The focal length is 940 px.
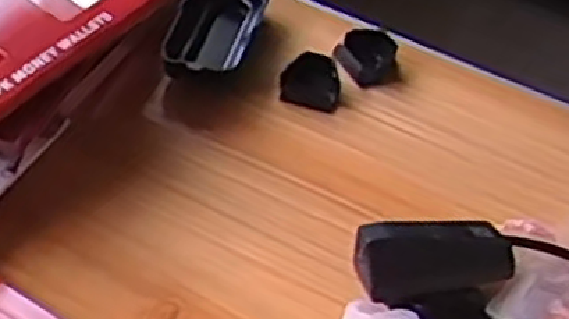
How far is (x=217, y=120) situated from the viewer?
60.4 centimetres

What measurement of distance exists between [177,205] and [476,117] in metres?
0.21

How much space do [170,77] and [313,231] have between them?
150 mm

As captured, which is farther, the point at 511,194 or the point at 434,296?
the point at 511,194

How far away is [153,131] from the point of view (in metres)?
0.59

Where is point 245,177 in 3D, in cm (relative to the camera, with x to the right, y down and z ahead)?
(-2.4, 1.1, 56.8)

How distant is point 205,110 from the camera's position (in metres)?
0.61

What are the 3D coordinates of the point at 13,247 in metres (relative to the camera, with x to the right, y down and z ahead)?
(-0.147, 0.048, 0.509)

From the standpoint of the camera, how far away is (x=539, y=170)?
0.59m

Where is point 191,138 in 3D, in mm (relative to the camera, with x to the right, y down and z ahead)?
(-59, -13, 590)

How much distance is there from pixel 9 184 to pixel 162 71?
0.15m

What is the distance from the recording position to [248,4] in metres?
0.67

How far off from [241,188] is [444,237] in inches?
6.26

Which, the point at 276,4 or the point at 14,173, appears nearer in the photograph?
the point at 14,173

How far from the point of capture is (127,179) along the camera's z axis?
1.840 ft

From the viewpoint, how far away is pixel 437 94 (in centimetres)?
63.2

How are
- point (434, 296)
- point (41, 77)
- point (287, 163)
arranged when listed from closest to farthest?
point (434, 296), point (41, 77), point (287, 163)

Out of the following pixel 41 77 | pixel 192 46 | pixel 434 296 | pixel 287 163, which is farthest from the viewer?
pixel 192 46

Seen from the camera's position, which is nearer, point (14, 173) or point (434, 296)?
point (434, 296)

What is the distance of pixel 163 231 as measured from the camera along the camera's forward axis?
0.54m

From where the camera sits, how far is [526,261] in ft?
1.50

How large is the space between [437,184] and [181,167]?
6.18 inches

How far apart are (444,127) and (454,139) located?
1.1 centimetres
